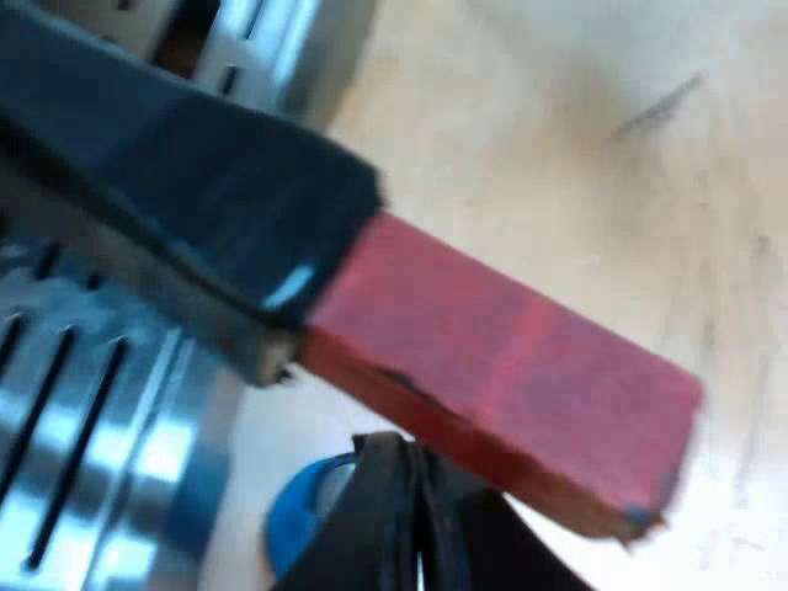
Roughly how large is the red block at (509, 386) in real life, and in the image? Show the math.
Real size ~ 4.4 cm
Edges: (327, 290), (676, 475)
Apparent size = sqrt((676 - 327)**2 + (475 - 290)**2) = 395 px
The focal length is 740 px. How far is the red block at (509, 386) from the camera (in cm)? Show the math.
Depth = focal length * real size / apparent size = 740 * 4.4 / 395 = 8.2 cm
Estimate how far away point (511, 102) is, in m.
0.361
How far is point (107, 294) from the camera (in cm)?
23.2
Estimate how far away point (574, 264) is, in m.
0.326
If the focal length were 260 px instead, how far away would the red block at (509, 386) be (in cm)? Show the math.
Depth = focal length * real size / apparent size = 260 * 4.4 / 395 = 2.9 cm
